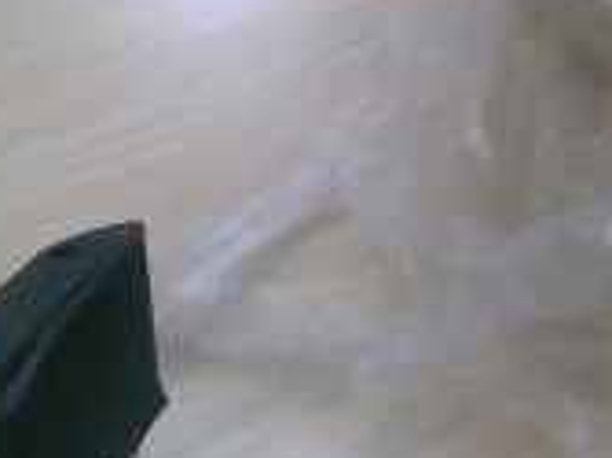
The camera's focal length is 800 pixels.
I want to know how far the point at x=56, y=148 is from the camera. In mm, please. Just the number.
304
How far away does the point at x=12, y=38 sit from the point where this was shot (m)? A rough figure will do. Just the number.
0.34
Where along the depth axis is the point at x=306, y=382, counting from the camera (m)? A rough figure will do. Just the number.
0.25
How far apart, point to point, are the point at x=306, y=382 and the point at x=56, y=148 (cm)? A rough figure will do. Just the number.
13
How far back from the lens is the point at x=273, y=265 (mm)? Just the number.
271
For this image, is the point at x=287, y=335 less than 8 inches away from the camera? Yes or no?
no
